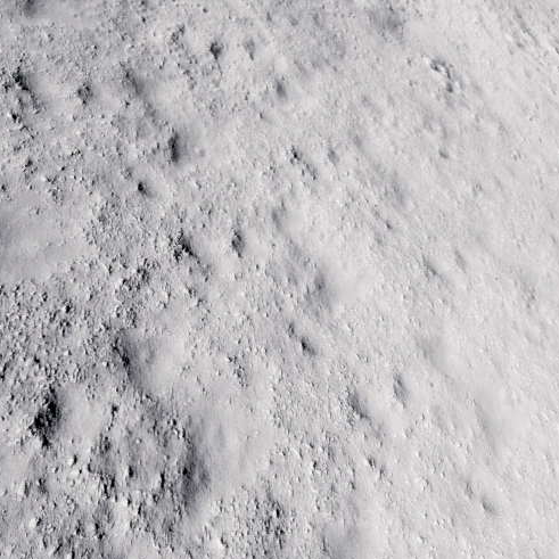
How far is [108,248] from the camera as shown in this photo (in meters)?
5.60

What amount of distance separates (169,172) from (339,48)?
29.1ft

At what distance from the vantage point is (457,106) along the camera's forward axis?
13.4 metres

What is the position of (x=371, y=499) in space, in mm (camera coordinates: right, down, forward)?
(1436, 3481, 6117)

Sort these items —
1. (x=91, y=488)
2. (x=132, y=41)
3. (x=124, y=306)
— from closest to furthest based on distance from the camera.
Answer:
1. (x=91, y=488)
2. (x=124, y=306)
3. (x=132, y=41)

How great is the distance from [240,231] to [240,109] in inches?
141

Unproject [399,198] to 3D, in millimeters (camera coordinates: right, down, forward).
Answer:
(3110, -2153, 9844)

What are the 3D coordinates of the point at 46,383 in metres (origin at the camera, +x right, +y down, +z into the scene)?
(-2.99, 1.32, 4.46)

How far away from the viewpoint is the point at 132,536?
14.3ft

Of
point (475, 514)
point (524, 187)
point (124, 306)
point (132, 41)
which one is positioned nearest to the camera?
point (124, 306)

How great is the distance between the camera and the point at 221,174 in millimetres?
7504

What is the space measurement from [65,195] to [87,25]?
14.8 feet

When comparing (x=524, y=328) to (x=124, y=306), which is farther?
(x=524, y=328)

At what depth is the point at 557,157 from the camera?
568 inches

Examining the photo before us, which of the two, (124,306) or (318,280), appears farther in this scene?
(318,280)

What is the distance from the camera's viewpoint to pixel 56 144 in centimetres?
582

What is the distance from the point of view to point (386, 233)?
29.6ft

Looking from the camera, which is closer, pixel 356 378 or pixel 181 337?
pixel 181 337

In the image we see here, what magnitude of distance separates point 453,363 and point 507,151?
9048 mm

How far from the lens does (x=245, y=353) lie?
6.09 m

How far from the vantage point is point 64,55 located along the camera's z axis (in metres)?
6.65

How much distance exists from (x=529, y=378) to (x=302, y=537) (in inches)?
251

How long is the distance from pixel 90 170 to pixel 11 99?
1752 millimetres
